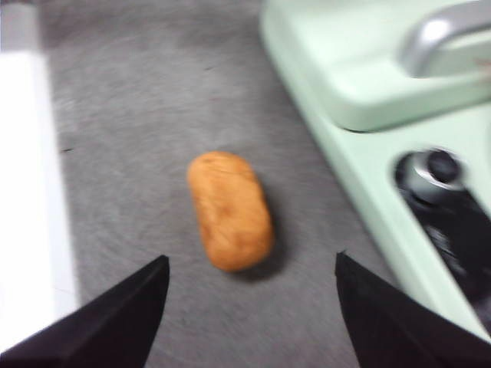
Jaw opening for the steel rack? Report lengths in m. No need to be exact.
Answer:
Not in frame
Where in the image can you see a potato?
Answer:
x=231, y=209
